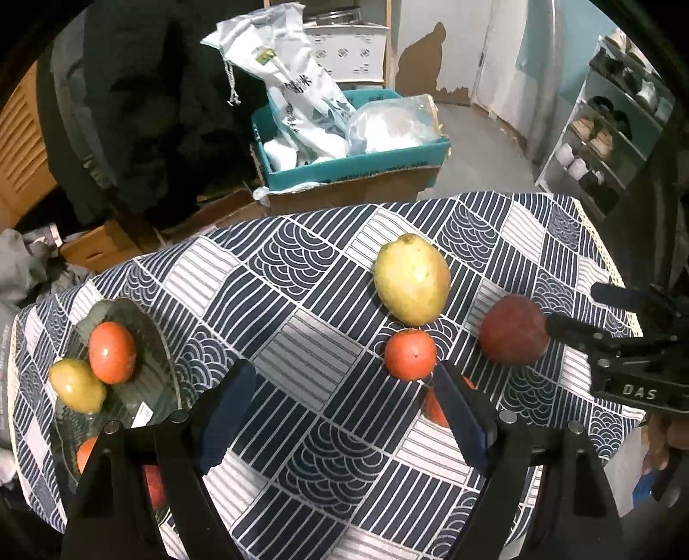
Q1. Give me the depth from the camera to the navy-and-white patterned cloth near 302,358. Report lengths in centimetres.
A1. 22.4 centimetres.

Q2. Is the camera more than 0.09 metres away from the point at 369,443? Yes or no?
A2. Yes.

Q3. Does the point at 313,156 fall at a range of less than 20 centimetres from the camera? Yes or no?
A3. No.

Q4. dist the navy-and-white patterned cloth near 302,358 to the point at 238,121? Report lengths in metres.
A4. 0.464 metres.

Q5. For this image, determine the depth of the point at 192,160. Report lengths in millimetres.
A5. 457 millimetres.

